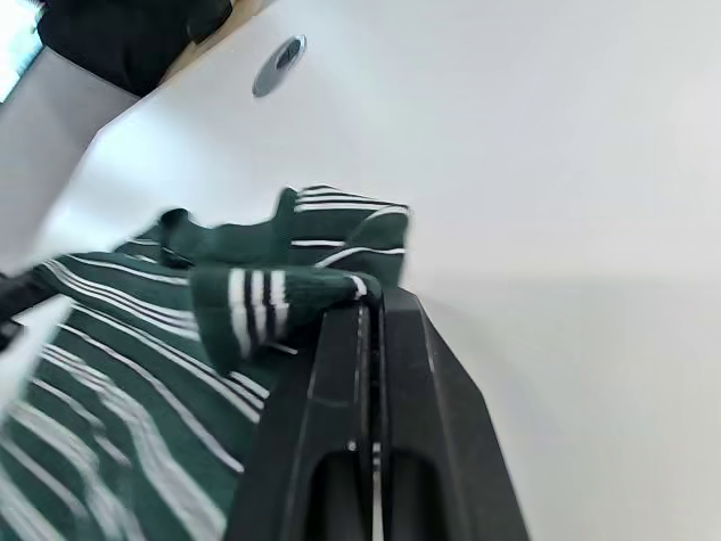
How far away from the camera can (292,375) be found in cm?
6.2

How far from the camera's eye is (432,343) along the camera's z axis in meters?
0.07

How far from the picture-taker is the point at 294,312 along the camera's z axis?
7.6 cm

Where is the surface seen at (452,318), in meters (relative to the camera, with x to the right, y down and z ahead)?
(0.029, 0.015, 0.108)

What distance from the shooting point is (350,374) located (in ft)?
0.20

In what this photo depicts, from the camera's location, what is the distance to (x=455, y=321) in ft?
0.35

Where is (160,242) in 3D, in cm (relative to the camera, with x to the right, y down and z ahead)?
(-14.3, -2.0, 25.0)

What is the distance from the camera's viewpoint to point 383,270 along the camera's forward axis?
0.396 feet

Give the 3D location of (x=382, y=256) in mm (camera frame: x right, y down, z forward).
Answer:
(8, -5, 125)

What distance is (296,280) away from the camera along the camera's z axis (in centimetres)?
8.1

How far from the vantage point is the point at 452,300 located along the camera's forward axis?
111 millimetres

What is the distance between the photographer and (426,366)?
0.06 metres
